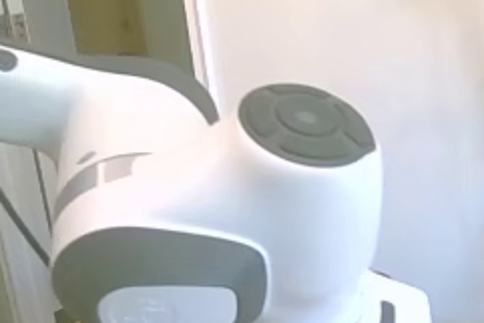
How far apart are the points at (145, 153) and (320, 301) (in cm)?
12.5
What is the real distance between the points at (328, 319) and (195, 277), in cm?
9.7
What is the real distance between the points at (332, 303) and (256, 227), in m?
0.077
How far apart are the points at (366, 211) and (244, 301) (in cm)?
7.8
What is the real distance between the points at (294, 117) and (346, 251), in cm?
7.6
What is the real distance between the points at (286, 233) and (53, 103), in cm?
16.8
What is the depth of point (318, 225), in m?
0.390
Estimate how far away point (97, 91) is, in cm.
46.2
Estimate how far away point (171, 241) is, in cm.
38.2
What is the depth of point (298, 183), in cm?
37.5
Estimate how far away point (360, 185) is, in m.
0.388
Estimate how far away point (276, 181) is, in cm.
37.6
